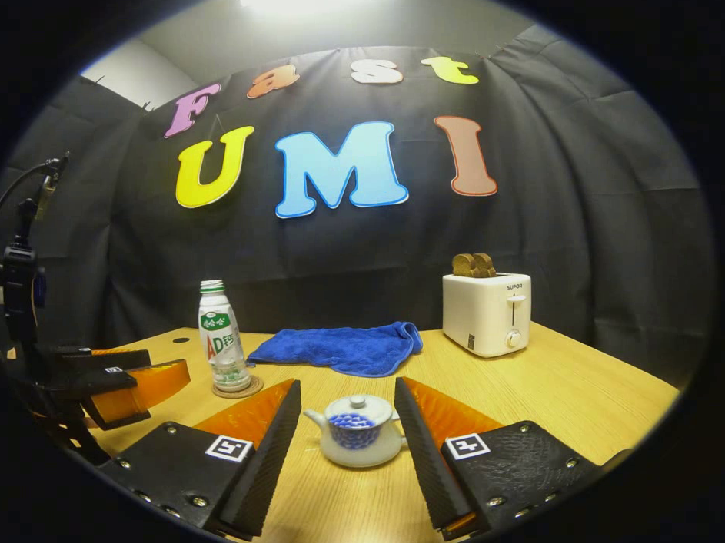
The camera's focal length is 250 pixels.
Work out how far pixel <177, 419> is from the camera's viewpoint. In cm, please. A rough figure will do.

It's about 20 centimetres away.

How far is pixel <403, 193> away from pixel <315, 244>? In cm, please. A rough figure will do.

About 28 centimetres, straight-line.

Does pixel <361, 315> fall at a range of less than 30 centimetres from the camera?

no

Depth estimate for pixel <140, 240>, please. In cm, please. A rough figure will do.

63 centimetres from the camera.

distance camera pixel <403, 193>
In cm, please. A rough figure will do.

Looks like 62 centimetres.

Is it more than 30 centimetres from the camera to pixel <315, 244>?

yes

